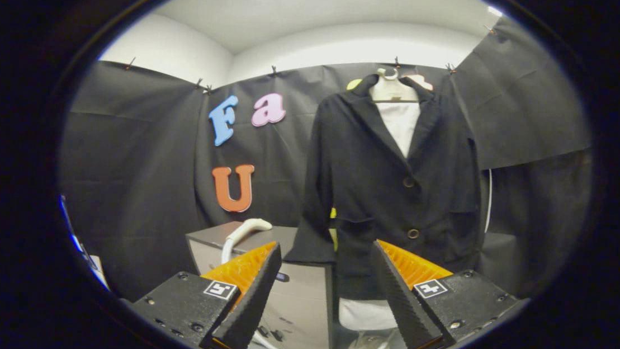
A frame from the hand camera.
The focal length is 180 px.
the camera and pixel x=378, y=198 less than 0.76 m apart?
Yes.

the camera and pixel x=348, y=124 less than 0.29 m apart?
No.

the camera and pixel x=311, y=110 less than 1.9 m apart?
Yes.

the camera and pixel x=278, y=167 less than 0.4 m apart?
No.

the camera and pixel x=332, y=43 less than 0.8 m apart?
No.

